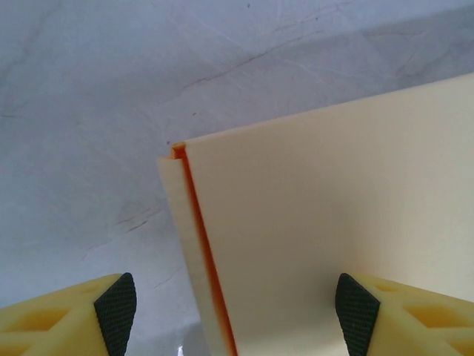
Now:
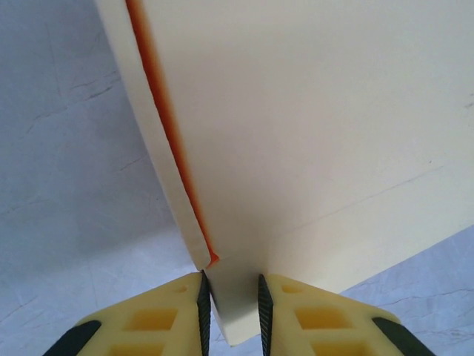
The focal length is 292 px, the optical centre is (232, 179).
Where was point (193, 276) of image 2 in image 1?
on the gripper
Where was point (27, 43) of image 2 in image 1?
[84, 192]
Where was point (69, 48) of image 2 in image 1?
[115, 193]
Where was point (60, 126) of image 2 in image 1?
[106, 254]
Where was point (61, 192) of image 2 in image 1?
hidden
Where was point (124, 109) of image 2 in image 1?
[156, 238]
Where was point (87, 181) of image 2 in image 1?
hidden
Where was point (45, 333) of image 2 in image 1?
out of view
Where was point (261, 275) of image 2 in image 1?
on the gripper
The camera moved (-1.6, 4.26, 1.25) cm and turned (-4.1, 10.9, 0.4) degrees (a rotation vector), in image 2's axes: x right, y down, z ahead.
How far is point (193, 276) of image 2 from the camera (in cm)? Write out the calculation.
Match in image 1: it moves with the camera, so can't triangulate
Depth by eye ≈ 8.5 cm
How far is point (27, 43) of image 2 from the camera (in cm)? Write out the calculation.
Match in image 1: (84, 192)
Lens distortion: small
Corrected for the turn = (84, 192) rotated by (4.1, -10.9, -0.4) degrees = (6, 173)
Shift in y = 173 - 43 = 130 px
Pixels from centre = 173 - 179 = -6 px
Depth = (focal length × move down - pixels from centre × move ahead) / shift = (292 × 4.26 - (-6) × 1.25) / 130 = (1243.92 - (-7.5)) / 130 = 1251.42 / 130 = 9.6 cm
